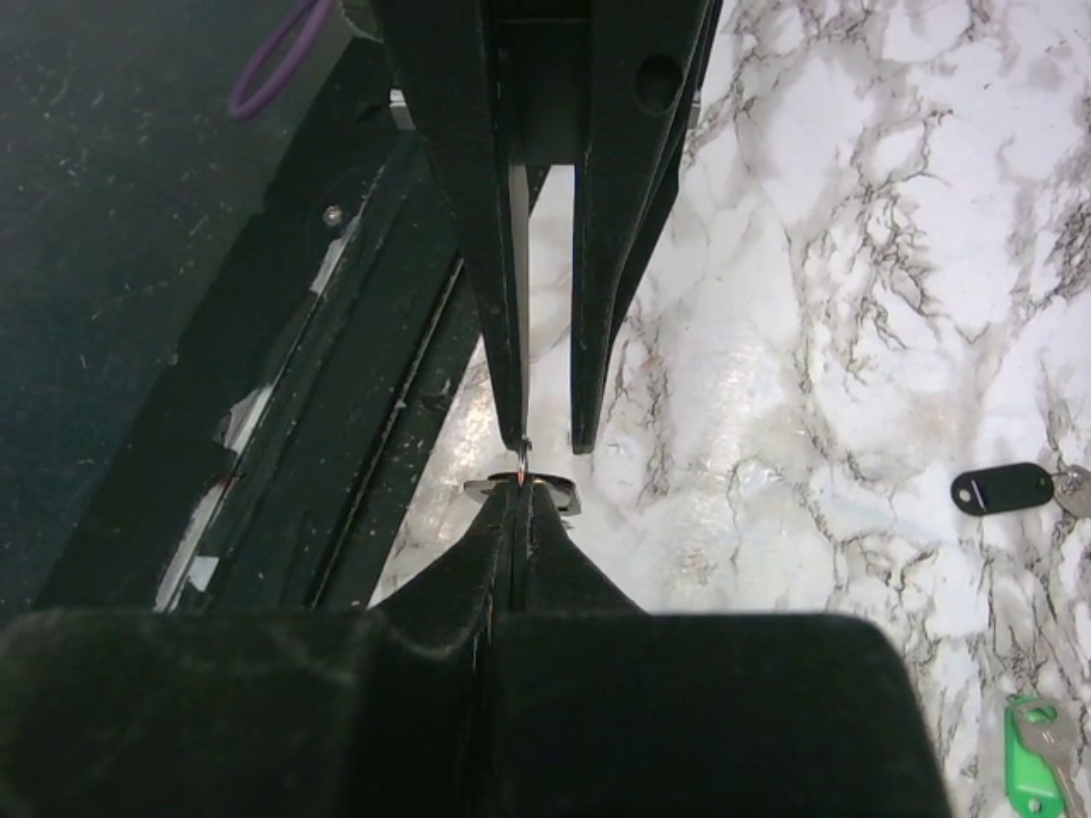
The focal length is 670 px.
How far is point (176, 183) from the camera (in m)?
0.397
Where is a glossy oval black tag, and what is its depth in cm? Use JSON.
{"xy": [1016, 486], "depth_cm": 32.2}
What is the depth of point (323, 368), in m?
0.355
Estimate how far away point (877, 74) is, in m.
0.417
